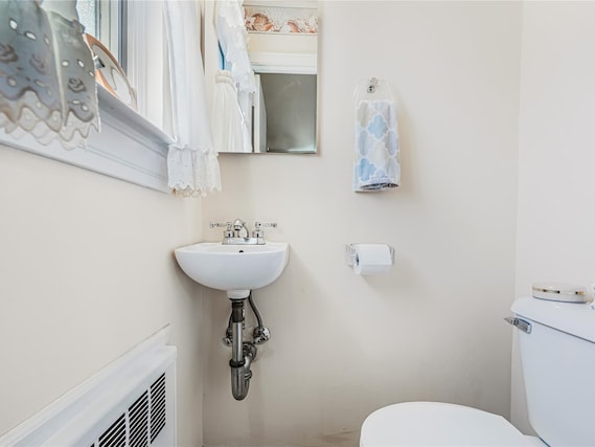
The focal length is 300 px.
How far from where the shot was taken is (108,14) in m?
0.90

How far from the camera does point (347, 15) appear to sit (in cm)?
122

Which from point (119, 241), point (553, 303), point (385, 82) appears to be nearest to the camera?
point (119, 241)

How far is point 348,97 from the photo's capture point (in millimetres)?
1226

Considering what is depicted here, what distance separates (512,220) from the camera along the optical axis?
123 cm

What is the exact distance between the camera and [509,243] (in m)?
1.23

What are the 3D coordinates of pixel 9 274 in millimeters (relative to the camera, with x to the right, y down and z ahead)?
(-394, 71, 427)

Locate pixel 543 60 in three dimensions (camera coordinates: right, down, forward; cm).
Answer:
(94, -62, 110)

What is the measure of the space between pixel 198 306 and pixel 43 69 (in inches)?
38.2

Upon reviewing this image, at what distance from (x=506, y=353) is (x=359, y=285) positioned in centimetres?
70

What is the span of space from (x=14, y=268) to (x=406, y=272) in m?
1.17

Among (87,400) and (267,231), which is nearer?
(87,400)

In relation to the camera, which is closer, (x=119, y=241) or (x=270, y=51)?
(x=119, y=241)

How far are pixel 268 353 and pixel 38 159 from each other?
103 cm

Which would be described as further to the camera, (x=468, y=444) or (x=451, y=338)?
(x=451, y=338)

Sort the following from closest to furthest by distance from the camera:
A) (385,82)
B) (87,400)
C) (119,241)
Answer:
(87,400) < (119,241) < (385,82)

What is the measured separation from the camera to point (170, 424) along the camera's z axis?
2.60ft

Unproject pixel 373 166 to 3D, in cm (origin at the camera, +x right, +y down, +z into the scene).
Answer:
(29, -21, 111)

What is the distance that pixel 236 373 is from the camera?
112cm

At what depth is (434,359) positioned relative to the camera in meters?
1.23

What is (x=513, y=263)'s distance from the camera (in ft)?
4.05

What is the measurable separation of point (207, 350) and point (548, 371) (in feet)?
3.76

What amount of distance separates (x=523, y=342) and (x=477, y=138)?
0.80 meters
